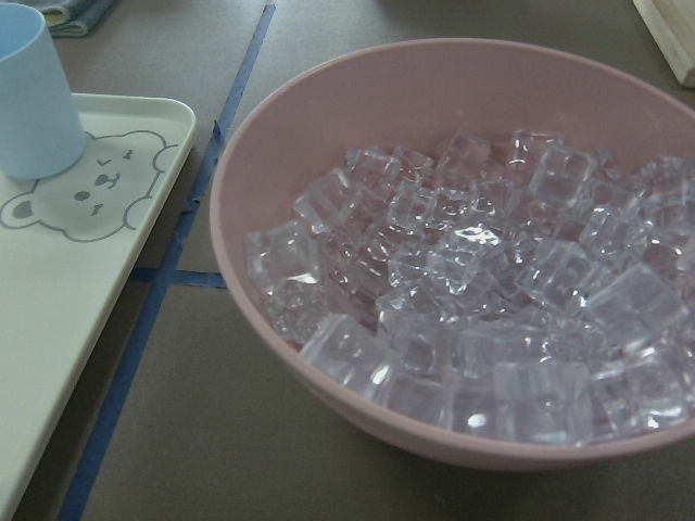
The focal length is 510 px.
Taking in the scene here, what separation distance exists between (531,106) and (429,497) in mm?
189

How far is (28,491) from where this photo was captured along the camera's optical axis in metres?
0.212

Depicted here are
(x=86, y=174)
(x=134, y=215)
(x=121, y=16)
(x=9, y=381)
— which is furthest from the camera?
(x=121, y=16)

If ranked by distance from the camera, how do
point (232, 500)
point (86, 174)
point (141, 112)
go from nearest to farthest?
point (232, 500), point (86, 174), point (141, 112)

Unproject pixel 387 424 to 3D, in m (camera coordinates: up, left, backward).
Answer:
(-0.042, -0.010, -0.131)

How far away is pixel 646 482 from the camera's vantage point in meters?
0.211

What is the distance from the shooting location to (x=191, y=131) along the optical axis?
0.342m

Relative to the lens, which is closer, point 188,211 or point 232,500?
point 232,500

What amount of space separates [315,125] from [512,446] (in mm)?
169

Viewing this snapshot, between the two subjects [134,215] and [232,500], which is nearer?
[232,500]

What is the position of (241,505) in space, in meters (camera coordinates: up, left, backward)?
(-0.099, 0.044, -0.208)

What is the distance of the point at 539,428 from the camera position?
0.514 ft

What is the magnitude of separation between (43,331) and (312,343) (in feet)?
0.543

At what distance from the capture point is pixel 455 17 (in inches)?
18.00

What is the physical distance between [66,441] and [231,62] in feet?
1.027

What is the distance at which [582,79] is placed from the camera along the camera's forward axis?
0.769ft

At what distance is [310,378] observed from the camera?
13.6cm

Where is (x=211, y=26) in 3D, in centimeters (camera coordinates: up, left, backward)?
(21.4, 12.3, -45.4)

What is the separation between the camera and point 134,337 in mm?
257

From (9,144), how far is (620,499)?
0.376 metres

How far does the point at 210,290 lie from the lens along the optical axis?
0.275 m

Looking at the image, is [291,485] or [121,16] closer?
[291,485]

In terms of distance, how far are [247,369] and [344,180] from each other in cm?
10.3
